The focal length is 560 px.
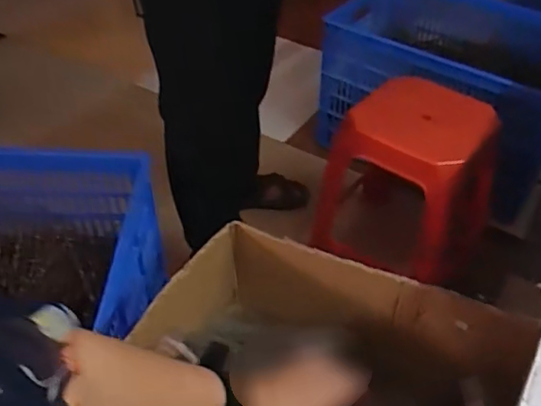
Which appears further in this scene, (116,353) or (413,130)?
(413,130)

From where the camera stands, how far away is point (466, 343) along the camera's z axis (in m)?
0.694

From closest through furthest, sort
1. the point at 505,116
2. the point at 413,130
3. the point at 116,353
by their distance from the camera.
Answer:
the point at 116,353 → the point at 413,130 → the point at 505,116

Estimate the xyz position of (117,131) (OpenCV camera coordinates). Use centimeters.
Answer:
(-44.3, -21.1, 174.2)

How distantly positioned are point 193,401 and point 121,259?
0.478m

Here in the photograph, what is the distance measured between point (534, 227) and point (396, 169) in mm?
573

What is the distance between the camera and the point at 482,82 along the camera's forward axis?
1.209 m

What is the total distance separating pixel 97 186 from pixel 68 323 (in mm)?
739

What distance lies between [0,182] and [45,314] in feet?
2.697

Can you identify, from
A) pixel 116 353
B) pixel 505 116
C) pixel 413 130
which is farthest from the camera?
pixel 505 116

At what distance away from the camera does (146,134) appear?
1.741 meters

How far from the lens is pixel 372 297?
2.359 feet

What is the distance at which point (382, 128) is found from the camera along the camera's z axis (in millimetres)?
1161

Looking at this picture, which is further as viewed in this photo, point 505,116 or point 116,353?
point 505,116

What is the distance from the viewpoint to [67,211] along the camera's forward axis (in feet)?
3.670

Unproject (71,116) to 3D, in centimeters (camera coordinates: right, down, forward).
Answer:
(-59.4, -26.1, 181.0)

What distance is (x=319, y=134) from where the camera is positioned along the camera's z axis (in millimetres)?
1572

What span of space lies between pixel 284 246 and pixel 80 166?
0.468 metres

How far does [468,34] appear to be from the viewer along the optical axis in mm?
1567

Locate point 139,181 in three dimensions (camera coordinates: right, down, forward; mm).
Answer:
(-228, -37, 1044)

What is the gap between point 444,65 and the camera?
1.246m

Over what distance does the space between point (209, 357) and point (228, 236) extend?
9.59 inches
